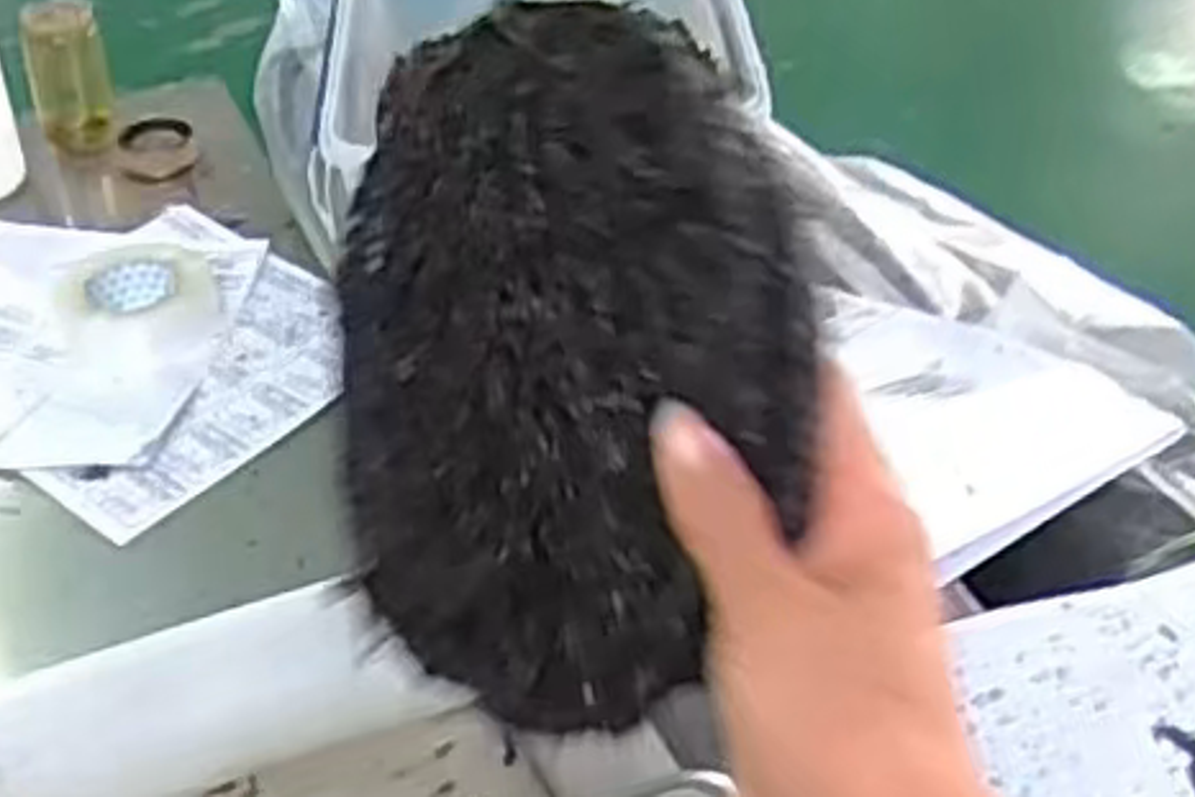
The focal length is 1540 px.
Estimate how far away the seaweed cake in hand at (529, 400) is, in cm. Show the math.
Edge pixels: (571, 1), (566, 734)
Real size ≈ 21.9 cm
Size in pixels = √((571 - 566)² + (734 - 1)²) = 733 px
Distance from the camera = focal length · real size / size in pixels = 1540 · 21.9 / 733 = 46.0 cm
